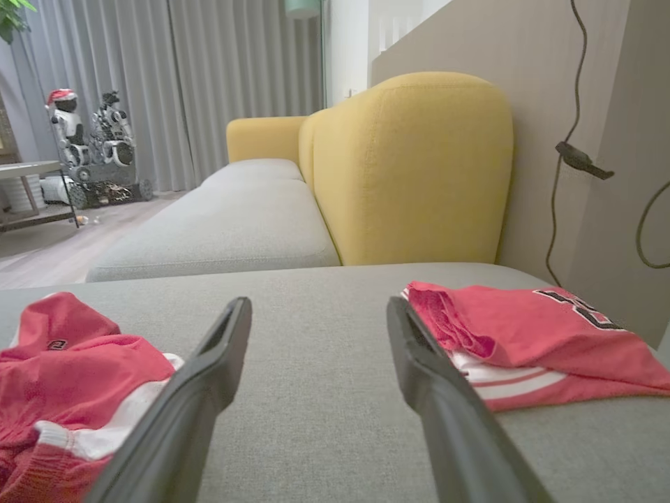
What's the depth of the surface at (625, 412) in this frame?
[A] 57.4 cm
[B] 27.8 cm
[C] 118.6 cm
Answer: [B] 27.8 cm
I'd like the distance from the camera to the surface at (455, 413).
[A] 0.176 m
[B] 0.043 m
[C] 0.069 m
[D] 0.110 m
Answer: [C] 0.069 m
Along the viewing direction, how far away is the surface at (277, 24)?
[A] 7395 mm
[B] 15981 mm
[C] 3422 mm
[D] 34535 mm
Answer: [C] 3422 mm
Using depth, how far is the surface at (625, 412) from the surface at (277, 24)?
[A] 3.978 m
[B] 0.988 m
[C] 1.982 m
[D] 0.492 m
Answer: [A] 3.978 m
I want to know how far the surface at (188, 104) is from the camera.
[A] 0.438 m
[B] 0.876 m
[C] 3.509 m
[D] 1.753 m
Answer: [C] 3.509 m
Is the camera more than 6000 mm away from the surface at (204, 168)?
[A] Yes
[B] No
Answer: [B] No
